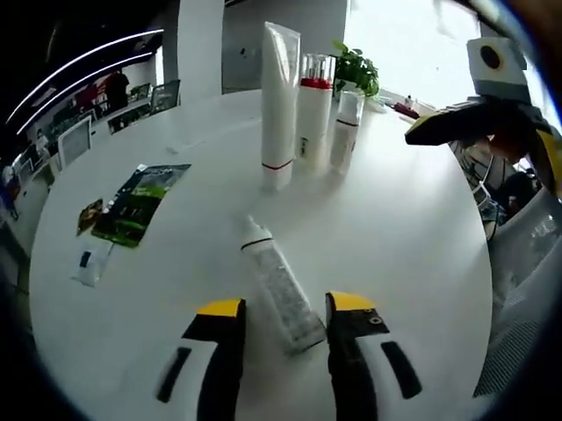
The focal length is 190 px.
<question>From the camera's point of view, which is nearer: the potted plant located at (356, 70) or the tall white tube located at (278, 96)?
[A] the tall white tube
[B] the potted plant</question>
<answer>A</answer>
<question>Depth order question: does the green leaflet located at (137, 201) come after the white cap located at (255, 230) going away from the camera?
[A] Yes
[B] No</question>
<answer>A</answer>
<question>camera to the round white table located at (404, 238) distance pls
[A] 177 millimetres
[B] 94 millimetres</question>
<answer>A</answer>
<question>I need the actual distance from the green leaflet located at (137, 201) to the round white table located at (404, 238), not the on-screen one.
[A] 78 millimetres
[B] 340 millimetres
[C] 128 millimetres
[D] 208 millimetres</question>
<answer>B</answer>
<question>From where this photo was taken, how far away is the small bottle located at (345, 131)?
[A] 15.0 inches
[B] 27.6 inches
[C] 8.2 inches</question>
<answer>C</answer>
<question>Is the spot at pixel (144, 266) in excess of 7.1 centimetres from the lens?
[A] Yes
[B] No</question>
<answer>A</answer>
